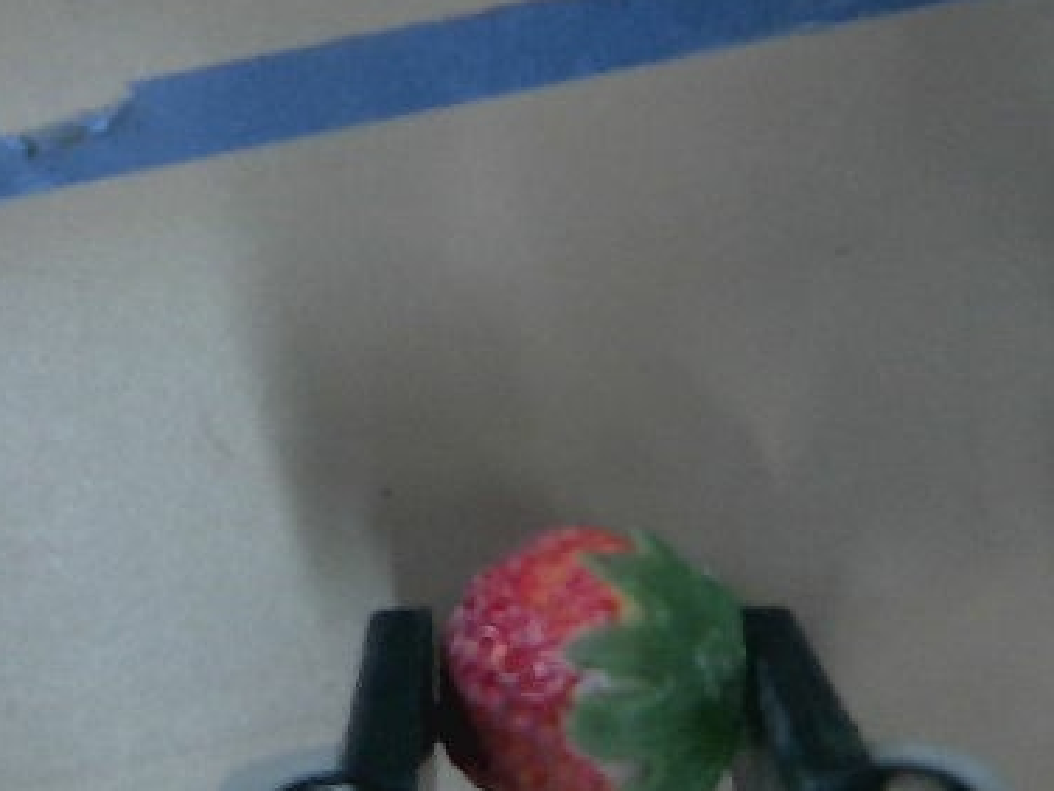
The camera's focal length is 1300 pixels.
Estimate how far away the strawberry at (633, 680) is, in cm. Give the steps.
Actual span ≈ 3.1 cm
Endpoints: (447, 680), (741, 680)
Span in pixels = 741 - 447 = 294 px
Depth = focal length × actual span / span in pixels = 1300 × 3.1 / 294 = 13.7 cm
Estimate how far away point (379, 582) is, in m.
0.16
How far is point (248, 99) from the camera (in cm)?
14.7
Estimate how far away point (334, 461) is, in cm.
15.5
